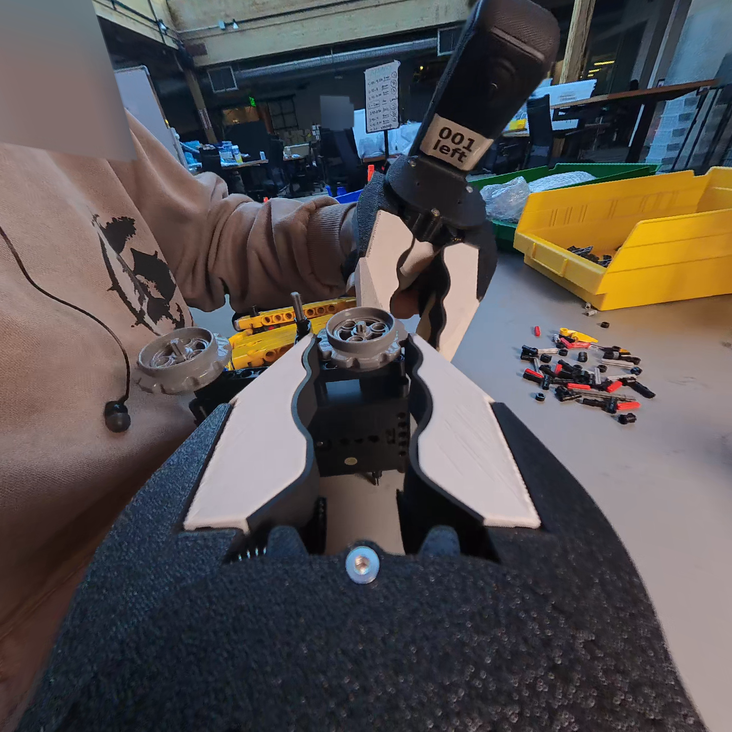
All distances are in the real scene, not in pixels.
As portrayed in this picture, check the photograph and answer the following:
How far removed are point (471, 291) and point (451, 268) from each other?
18 millimetres

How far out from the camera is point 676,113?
4217 millimetres

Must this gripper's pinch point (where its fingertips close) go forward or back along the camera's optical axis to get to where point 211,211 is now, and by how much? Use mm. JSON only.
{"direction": "forward", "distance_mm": 195}

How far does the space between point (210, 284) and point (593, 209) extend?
22.40 inches

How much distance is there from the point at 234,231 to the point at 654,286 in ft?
1.56

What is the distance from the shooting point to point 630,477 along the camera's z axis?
19.7 cm

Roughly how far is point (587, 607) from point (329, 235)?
0.32 metres

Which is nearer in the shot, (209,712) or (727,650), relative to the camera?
(209,712)

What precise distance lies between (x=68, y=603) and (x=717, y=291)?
0.64 m

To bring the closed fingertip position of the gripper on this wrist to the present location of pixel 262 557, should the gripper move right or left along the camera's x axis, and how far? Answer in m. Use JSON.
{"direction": "left", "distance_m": 0.018}

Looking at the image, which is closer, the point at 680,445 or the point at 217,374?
the point at 217,374

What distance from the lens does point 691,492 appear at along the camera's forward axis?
0.608 feet

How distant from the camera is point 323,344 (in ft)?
0.44

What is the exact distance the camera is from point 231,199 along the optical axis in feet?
1.17

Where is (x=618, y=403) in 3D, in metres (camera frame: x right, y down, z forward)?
(0.199, 0.030, 0.242)

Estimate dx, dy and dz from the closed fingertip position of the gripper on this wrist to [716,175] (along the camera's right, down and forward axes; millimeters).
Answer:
(519, -267, 303)

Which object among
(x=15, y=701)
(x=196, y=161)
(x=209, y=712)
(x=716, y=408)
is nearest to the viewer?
(x=209, y=712)

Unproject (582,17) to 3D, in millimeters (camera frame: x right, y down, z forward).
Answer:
(2713, -4364, 3844)

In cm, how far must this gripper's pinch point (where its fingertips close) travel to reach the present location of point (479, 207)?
13.3

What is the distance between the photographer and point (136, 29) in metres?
4.95

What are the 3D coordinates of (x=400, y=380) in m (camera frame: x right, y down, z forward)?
(0.015, 0.007, 0.138)

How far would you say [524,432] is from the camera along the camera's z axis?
0.08 meters

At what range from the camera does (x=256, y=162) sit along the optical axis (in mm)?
4097

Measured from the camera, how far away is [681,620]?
140 millimetres

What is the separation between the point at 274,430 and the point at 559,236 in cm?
57.5

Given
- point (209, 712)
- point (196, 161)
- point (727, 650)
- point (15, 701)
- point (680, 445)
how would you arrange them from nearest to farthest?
point (209, 712) < point (727, 650) < point (15, 701) < point (680, 445) < point (196, 161)

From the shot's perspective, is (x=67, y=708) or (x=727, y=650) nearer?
(x=67, y=708)
